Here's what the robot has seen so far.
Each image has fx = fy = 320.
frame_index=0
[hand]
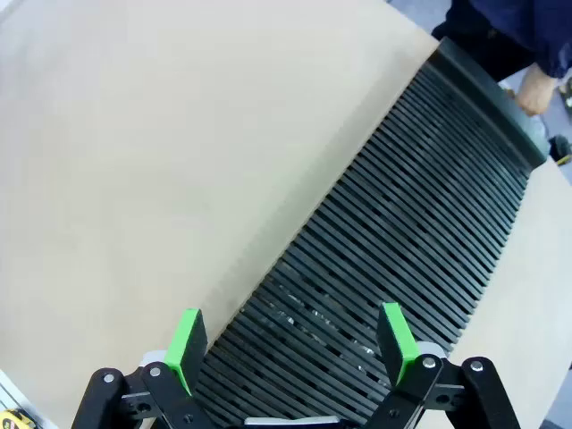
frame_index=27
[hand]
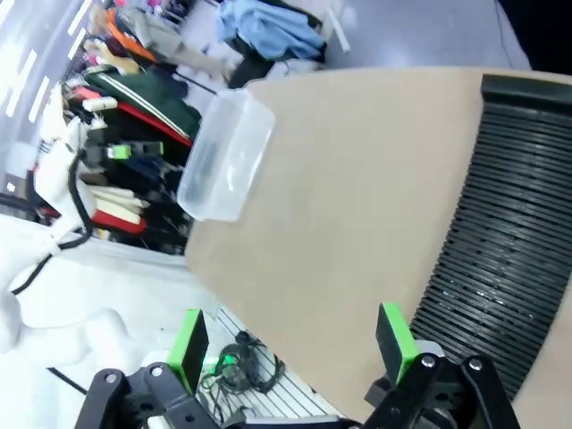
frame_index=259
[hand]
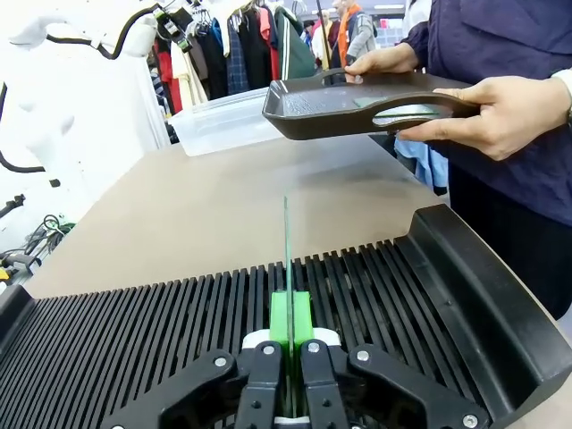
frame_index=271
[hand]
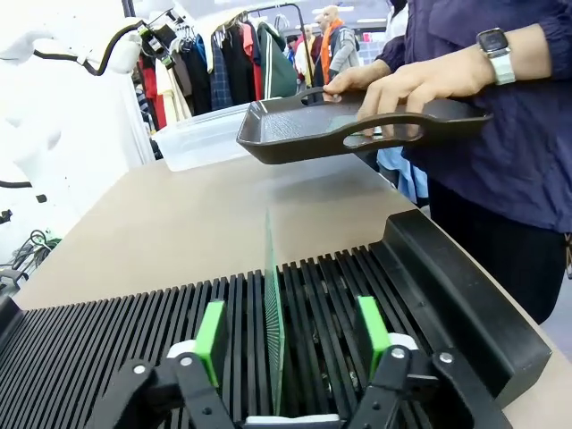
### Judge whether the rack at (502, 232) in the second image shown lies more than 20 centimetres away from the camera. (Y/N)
Y.

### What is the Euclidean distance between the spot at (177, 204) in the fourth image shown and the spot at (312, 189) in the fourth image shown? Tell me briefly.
Best guess: 23.6 centimetres.

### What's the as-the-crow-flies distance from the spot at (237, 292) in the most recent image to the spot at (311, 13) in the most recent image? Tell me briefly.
My estimate is 733.6 centimetres.

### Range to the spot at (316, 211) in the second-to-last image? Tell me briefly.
I'd estimate 38.5 centimetres.

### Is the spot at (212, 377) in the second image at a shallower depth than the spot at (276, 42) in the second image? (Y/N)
Y.

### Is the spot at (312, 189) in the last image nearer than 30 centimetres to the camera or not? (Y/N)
N.

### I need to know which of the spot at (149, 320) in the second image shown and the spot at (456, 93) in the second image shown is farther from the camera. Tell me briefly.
That would be the spot at (149, 320) in the second image shown.

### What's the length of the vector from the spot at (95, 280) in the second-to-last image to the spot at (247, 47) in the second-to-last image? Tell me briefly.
They're about 170.8 centimetres apart.

